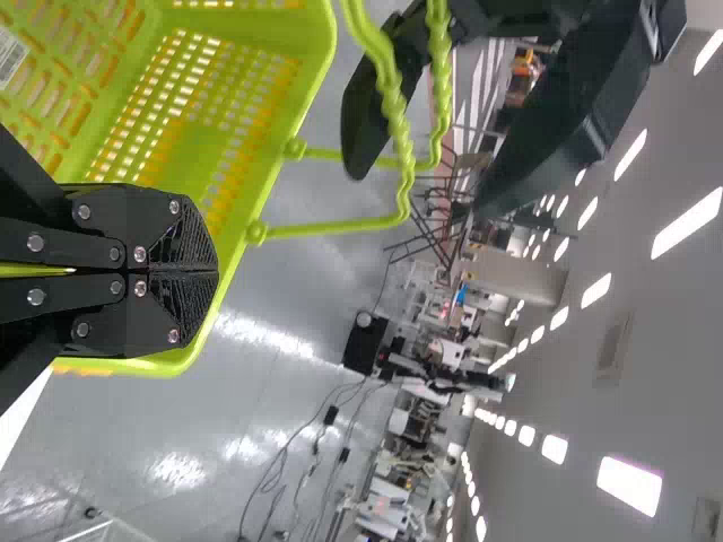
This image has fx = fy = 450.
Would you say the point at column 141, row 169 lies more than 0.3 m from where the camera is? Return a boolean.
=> true
